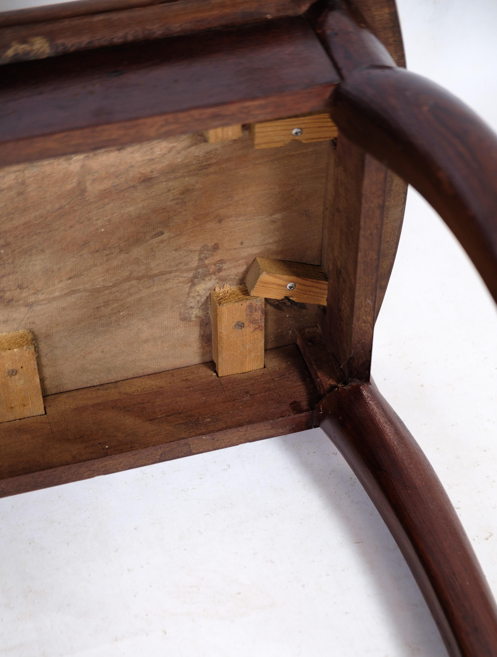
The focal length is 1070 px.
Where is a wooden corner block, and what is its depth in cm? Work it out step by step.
Location: (237, 330)
Edges: (234, 287), (239, 373)
Apparent size = √((239 − 234)² + (373 − 287)²) = 86 px
Actual size ≈ 5.3 cm
Depth = focal length × actual size ÷ apparent size = 1070 × 5.3 ÷ 86 = 65.9 cm
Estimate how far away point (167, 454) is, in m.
0.635
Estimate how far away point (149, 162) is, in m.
0.586
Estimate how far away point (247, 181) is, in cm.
61.2
